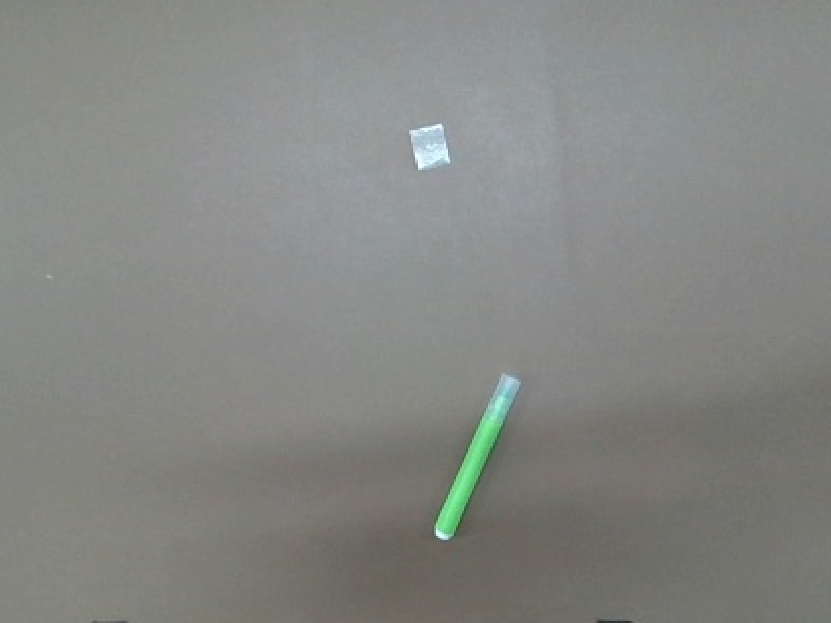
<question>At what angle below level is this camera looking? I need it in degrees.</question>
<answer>84 deg.</answer>
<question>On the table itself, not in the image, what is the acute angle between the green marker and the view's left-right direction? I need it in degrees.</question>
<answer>67 deg.</answer>
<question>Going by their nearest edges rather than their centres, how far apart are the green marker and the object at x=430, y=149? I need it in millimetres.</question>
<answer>152 millimeters.</answer>
